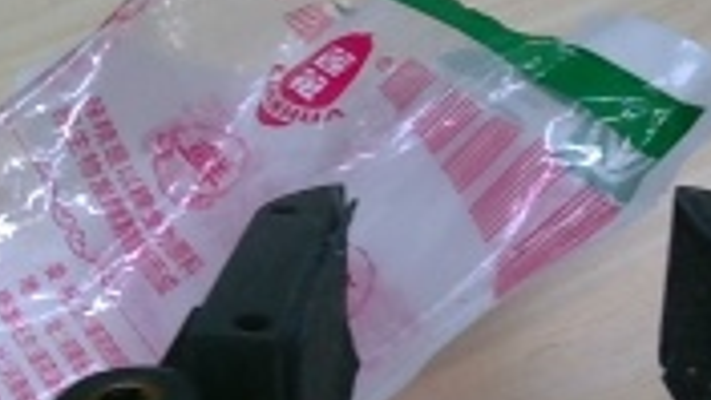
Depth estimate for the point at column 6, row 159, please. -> about 7.0 in
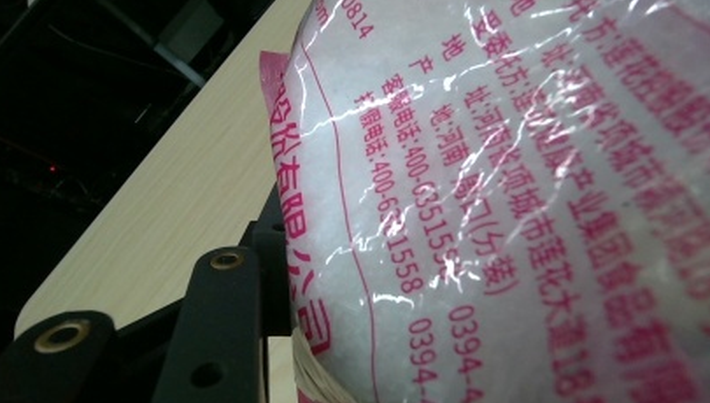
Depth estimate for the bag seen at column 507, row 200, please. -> about 2.4 in
